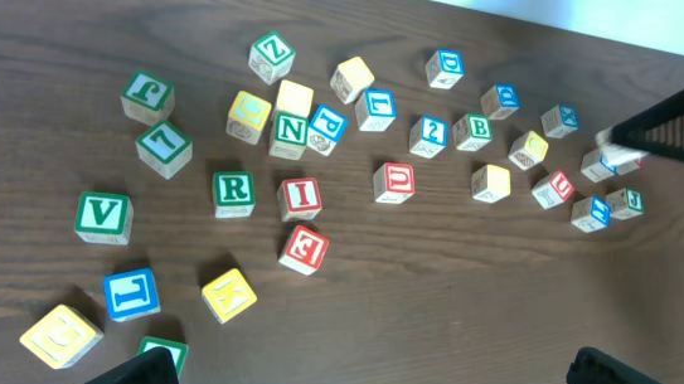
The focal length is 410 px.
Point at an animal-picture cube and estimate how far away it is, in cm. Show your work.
Location: (146, 98)
Endpoints: (139, 120), (157, 78)
Size in the image = √((157 - 139)² + (120 - 78)²) = 46 px
True size ≈ 3.8 cm
Distance = focal length · true size / size in the image = 410 · 3.8 / 46 = 33.9 cm
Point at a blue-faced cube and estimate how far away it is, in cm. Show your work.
Location: (130, 287)
Endpoints: (125, 272), (135, 317)
Size in the image = √((135 - 125)² + (317 - 272)²) = 46 px
True size ≈ 3.3 cm
Distance = focal length · true size / size in the image = 410 · 3.3 / 46 = 29.4 cm
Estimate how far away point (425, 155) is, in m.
0.45
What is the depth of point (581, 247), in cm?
50.9
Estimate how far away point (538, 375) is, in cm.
43.1
